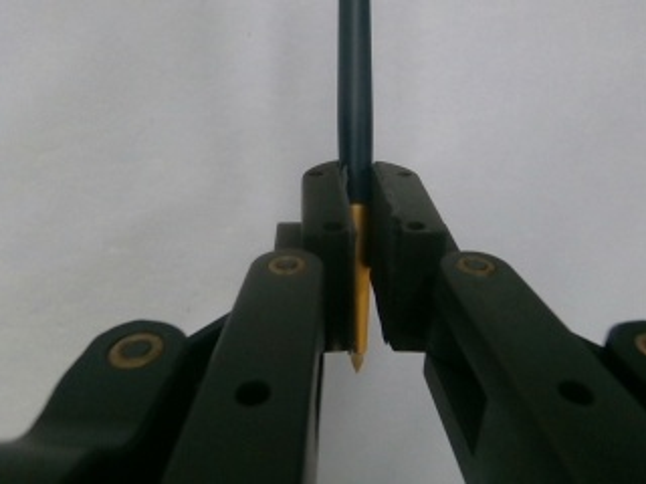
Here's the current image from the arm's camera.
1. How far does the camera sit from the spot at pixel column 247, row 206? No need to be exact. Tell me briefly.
Somewhere near 6in.
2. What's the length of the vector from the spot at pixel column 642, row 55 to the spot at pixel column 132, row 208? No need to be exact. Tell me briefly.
approx 8in
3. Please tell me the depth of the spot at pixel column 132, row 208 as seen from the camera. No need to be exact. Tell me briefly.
5in.
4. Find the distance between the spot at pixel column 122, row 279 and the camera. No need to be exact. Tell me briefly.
Its depth is about 5in.
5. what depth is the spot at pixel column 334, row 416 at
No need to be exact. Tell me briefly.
Somewhere near 5in.
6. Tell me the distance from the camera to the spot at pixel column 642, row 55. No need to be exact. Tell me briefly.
6in.
